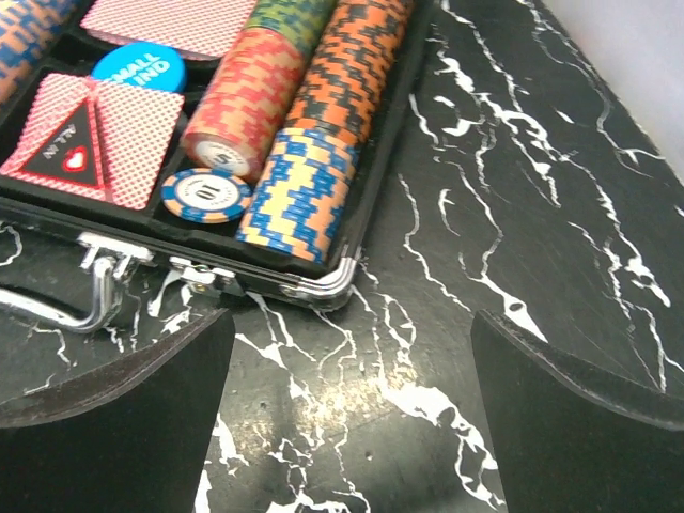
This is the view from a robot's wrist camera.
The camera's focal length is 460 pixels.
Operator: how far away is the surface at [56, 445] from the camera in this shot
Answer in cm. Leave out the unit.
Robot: 6.3
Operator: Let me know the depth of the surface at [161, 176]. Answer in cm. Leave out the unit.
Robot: 22.5
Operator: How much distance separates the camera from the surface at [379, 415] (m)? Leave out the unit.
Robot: 0.200
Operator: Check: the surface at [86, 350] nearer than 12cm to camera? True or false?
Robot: false
